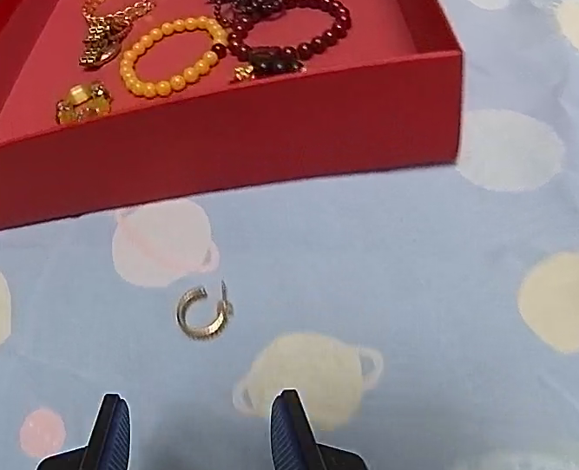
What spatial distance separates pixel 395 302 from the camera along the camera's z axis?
0.17 m

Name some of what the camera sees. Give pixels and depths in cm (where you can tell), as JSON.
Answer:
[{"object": "red box", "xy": [196, 147], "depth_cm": 18.8}, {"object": "silver hoop earring", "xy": [200, 312]}]

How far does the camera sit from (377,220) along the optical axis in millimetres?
187

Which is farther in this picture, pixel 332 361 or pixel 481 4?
pixel 481 4

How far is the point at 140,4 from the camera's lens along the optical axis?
1.018ft

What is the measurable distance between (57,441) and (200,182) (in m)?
0.11

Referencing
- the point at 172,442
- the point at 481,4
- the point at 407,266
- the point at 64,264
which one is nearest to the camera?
the point at 172,442

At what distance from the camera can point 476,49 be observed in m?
0.23

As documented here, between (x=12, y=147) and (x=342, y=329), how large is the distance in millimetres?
135

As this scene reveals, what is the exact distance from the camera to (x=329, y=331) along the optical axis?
0.544 ft

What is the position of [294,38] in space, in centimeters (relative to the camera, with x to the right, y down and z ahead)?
(0.5, -10.0, 26.2)

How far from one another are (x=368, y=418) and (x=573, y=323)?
0.235ft

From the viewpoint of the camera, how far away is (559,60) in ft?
0.72

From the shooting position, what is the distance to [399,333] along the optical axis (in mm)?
161

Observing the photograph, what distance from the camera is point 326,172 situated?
200 millimetres

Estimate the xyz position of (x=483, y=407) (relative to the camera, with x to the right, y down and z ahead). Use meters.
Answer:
(0.057, 0.048, 0.143)

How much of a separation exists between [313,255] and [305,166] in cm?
3.5
